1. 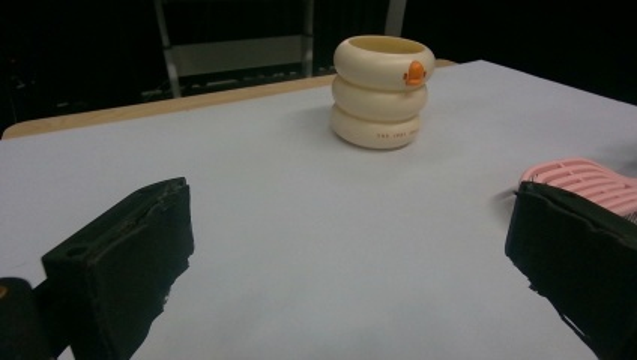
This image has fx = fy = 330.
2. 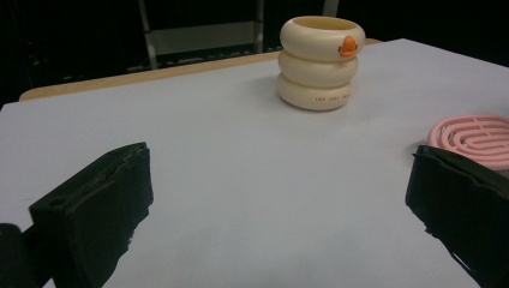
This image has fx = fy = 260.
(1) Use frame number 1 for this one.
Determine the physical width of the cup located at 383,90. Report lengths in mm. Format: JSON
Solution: {"result_mm": 95}
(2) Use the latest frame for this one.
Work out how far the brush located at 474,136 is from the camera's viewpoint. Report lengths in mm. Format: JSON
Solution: {"result_mm": 249}
